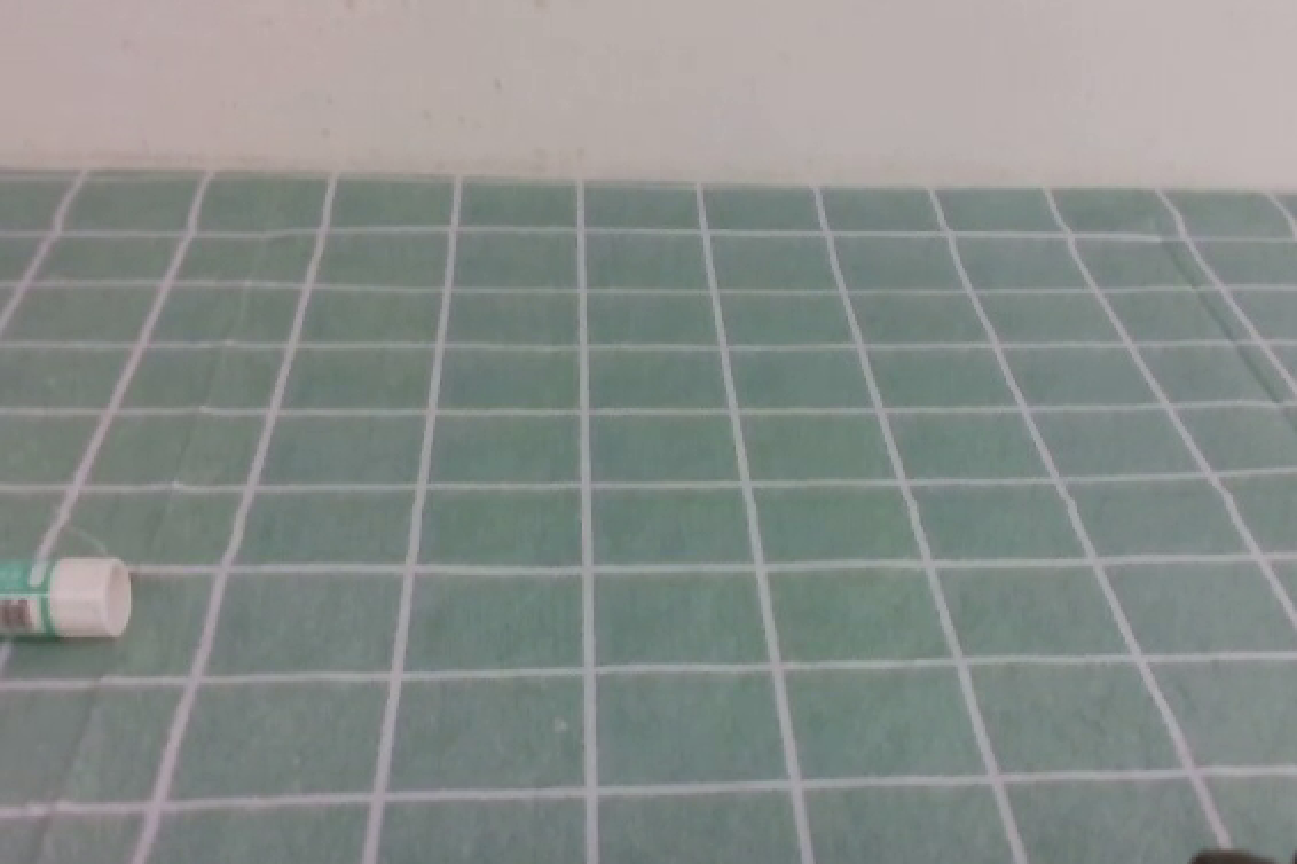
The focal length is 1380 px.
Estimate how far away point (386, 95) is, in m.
0.514
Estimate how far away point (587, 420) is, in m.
0.408
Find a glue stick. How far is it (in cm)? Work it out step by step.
Position in the image: (65, 601)
Edges: (66, 558), (66, 638)
Span in pixels = 638 - 558 = 80 px
Real span ~ 1.9 cm
Distance = focal length * real span / span in pixels = 1380 * 1.9 / 80 = 32.8 cm
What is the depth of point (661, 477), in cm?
38.9
